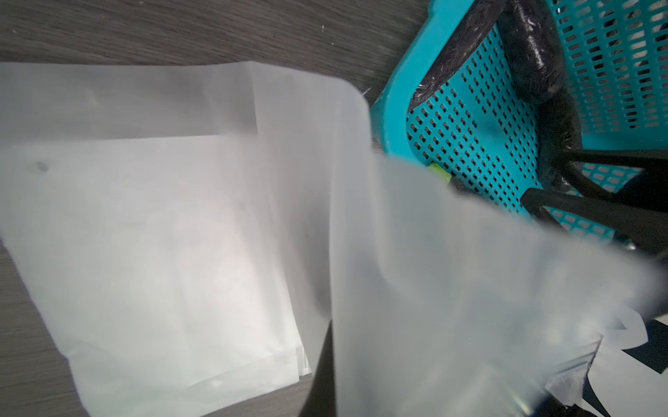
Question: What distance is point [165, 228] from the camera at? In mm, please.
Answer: 173 mm.

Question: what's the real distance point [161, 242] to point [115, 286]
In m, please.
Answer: 0.043 m.

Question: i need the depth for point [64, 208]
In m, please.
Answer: 0.150 m.

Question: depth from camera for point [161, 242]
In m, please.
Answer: 0.174 m.

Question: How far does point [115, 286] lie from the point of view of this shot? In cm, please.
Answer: 17.1 cm.

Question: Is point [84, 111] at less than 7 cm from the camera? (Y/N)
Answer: N.

